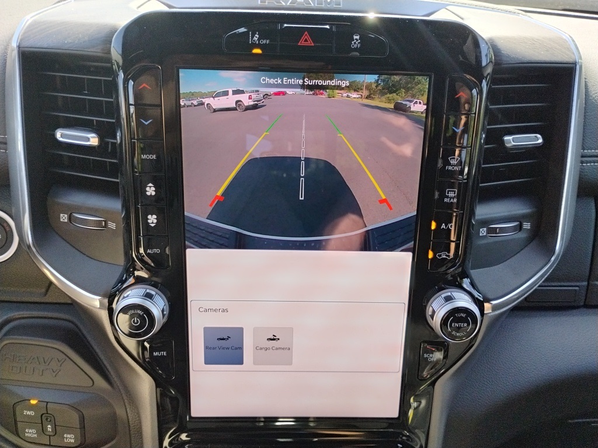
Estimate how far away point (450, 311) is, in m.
0.338
